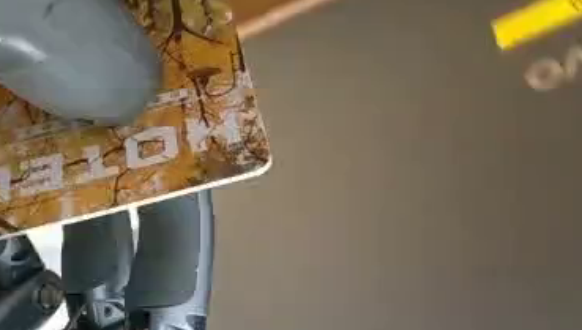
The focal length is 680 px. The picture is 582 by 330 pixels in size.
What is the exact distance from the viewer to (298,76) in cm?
31.7

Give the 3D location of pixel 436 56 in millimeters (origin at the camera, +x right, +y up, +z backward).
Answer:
(52, 40, -278)

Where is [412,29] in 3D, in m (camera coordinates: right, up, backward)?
(0.046, 0.053, -0.291)

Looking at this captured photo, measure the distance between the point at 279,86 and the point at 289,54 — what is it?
0.054ft

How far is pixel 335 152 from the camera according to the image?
0.285 metres

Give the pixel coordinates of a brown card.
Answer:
(182,142)

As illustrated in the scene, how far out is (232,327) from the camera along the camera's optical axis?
0.895 feet

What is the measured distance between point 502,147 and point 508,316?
0.058 meters

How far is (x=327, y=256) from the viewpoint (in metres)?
0.264

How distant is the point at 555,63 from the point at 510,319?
0.088m

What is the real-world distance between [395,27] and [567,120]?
85mm

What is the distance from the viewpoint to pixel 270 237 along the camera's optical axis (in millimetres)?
284

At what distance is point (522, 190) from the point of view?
0.235 metres

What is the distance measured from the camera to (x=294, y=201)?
11.26 inches

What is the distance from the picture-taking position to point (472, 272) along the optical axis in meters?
0.231
